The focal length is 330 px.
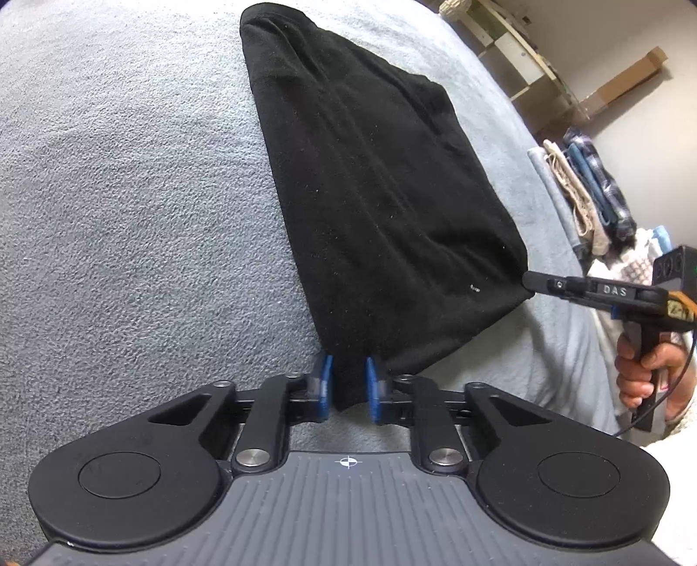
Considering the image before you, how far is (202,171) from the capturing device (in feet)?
0.471

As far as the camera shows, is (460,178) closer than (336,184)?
No

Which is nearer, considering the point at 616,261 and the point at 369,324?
the point at 369,324

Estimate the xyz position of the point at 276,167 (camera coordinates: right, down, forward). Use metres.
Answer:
(-0.042, -0.068, 0.168)

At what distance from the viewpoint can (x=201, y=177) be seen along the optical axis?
0.142 m

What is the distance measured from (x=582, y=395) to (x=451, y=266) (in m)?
0.329

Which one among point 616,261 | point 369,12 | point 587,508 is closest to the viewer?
point 587,508

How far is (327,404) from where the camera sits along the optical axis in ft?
0.330

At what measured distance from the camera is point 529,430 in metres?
0.066

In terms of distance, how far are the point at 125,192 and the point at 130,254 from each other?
3.2 centimetres

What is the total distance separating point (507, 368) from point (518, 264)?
0.105 m

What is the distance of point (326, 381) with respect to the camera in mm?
108

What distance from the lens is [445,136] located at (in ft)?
0.985

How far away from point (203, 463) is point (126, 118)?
0.169 metres

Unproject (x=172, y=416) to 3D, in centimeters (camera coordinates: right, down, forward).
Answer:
(-4.9, 3.4, 7.5)

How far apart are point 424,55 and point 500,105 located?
11.14 inches

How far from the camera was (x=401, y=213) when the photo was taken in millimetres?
215

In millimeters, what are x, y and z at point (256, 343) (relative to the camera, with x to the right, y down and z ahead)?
(-41, 22, 135)

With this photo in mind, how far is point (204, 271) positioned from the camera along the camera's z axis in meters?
0.130

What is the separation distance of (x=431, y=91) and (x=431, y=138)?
3.57 inches

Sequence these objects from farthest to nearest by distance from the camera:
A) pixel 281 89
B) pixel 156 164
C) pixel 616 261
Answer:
1. pixel 616 261
2. pixel 281 89
3. pixel 156 164

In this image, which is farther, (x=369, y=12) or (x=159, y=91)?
(x=369, y=12)

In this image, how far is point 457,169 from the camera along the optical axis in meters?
0.291
